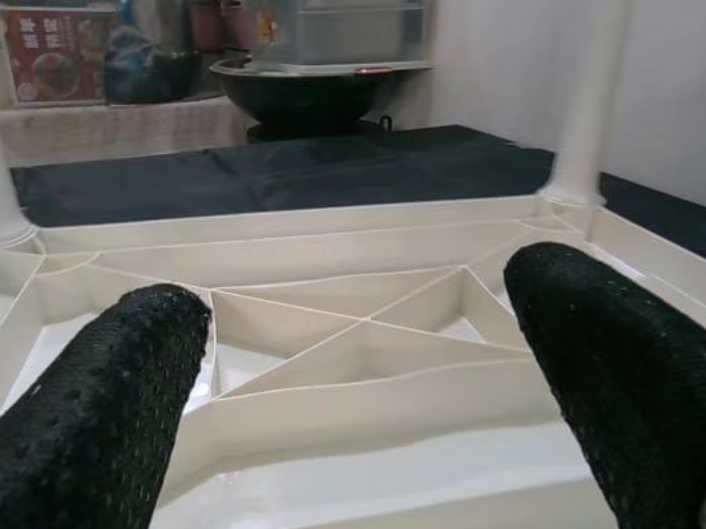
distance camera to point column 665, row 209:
0.58 metres
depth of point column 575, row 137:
0.47 metres
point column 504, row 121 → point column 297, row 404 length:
0.73 metres
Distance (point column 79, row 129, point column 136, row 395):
1.16 metres
